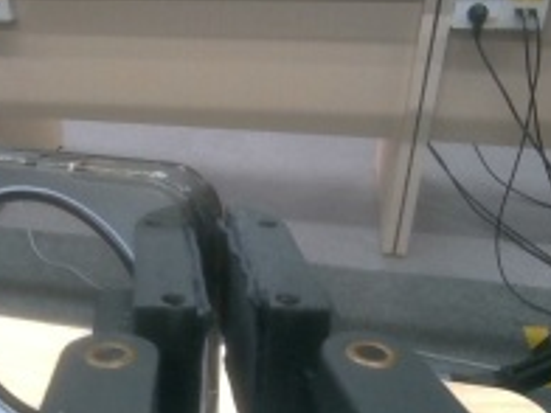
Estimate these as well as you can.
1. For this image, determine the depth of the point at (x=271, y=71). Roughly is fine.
1.5 m.
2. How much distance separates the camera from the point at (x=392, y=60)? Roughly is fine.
About 1.5 m.
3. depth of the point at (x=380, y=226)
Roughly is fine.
Maybe 1.8 m.
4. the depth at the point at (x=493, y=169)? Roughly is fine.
Somewhere near 2.0 m.
